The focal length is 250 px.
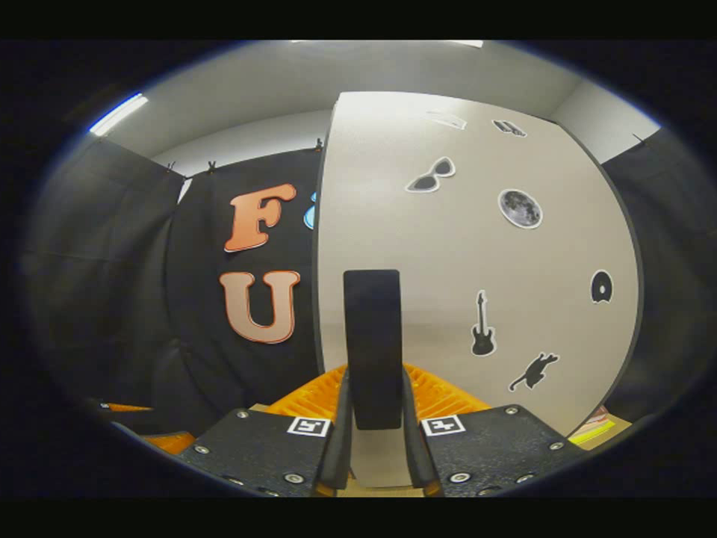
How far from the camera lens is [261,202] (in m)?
0.938

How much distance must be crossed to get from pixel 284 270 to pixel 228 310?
332 millimetres

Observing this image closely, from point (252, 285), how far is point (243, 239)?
0.225m

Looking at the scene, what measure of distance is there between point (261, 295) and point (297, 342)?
24.8 centimetres

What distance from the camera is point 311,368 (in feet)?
2.622

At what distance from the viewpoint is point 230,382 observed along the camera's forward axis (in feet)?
2.801

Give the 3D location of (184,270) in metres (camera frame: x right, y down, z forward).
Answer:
(-0.836, -0.001, 0.924)

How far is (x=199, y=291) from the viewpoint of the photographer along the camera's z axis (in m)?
0.908

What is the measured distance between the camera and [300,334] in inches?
32.30

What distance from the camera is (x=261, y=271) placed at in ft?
2.886

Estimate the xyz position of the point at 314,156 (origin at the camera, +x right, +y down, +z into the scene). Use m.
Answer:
(-0.206, -0.581, 0.966)

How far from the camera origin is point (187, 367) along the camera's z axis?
2.790 feet

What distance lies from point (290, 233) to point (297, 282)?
0.222 meters

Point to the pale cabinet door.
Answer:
(476,261)

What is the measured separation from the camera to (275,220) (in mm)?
911
